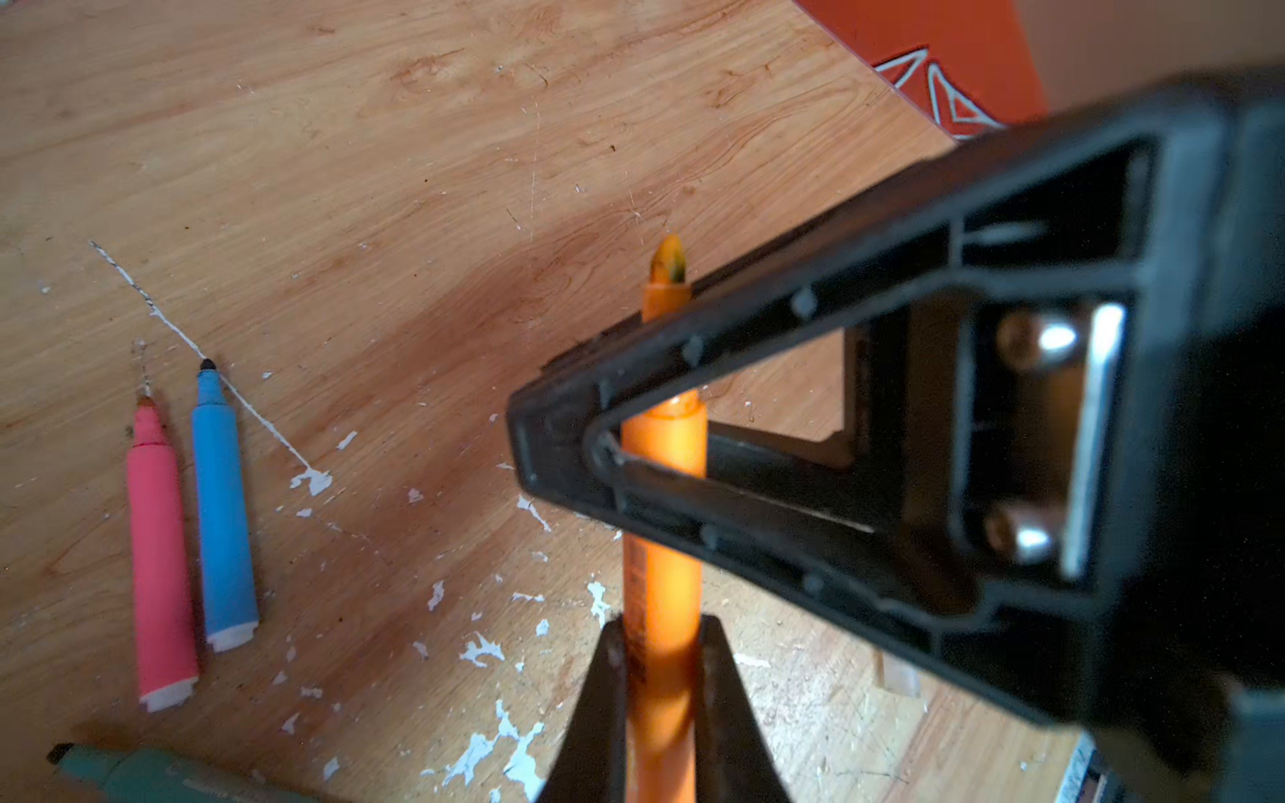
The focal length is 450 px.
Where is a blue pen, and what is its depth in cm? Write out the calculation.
Pixel: (221, 492)
Edge pixels: (211, 360), (234, 647)
Span in the image = √((234 − 211)² + (647 − 360)²) = 288 px
Real span ≈ 12.2 cm
Depth = focal length × real span ÷ span in the image = 450 × 12.2 ÷ 288 = 19.1 cm
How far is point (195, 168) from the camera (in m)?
0.260
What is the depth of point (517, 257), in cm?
27.9
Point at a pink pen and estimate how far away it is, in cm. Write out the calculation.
Pixel: (162, 592)
Edge pixels: (146, 397), (170, 706)
Span in the image = √((170 − 146)² + (706 − 397)²) = 310 px
Real span ≈ 12.3 cm
Depth = focal length × real span ÷ span in the image = 450 × 12.3 ÷ 310 = 17.9 cm
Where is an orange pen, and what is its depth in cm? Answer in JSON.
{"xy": [666, 436], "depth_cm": 7.4}
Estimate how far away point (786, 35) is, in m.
0.429
